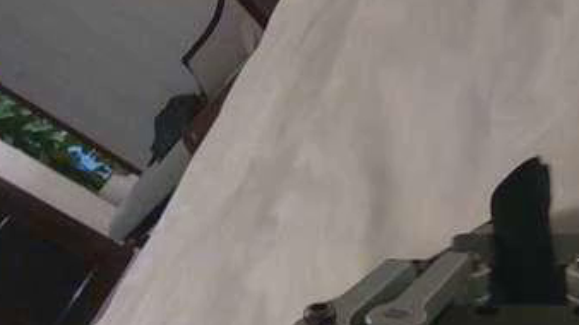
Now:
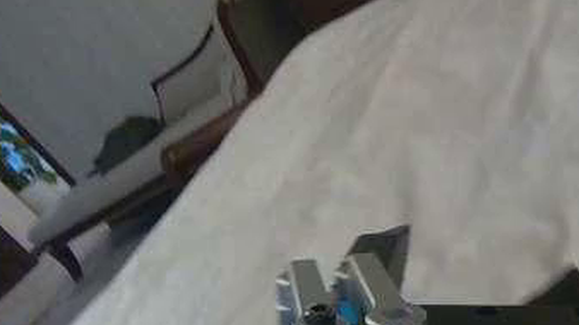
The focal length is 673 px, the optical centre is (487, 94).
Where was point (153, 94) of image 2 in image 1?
[187, 71]
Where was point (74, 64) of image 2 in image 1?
[103, 58]
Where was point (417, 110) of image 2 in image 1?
[390, 33]
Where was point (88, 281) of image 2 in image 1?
hidden
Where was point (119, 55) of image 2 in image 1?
[142, 39]
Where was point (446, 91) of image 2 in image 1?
out of view
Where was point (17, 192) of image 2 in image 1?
[97, 191]
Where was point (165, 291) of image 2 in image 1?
out of view
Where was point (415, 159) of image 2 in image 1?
[387, 107]
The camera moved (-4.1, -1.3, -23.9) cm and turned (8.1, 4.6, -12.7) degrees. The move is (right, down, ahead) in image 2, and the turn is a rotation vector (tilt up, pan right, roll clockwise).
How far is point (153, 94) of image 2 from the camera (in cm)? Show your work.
In image 1: (187, 71)
Lens distortion: small
Without the rotation = (187, 71) rotated by (-8.1, -4.6, 12.7) degrees = (123, 92)
Shift in x = 123 - 153 = -30 px
Pixels from centre = 123 - 487 = -364 px
Depth = (focal length * move right - pixels from centre * move ahead) / shift = (673 * (-4.1) - (-364) * (-23.9)) / (-30) = (-2759.3 - 8699.6) / (-30) = -11458.9 / (-30) = 382.0 cm
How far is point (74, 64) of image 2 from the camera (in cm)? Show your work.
In image 1: (103, 58)
Lens distortion: small
Without the rotation = (103, 58) rotated by (-8.1, -4.6, 12.7) degrees = (39, 60)
Shift in x = 39 - 74 = -35 px
Pixels from centre = 39 - 487 = -448 px
Depth = (focal length * move right - pixels from centre * move ahead) / shift = (673 * (-4.1) - (-448) * (-23.9)) / (-35) = (-2759.3 - 10707.2) / (-35) = -13466.5 / (-35) = 384.8 cm
